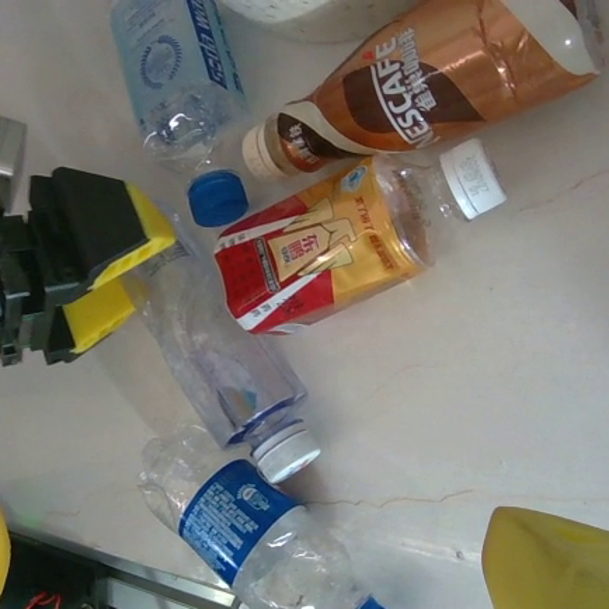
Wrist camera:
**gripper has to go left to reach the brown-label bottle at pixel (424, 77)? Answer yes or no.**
No

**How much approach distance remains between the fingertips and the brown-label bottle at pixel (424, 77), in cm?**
17.2 cm

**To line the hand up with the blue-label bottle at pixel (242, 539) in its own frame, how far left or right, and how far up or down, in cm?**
Left: 0.1 cm, down: 13.8 cm

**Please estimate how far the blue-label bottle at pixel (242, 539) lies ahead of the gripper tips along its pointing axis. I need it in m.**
0.127 m

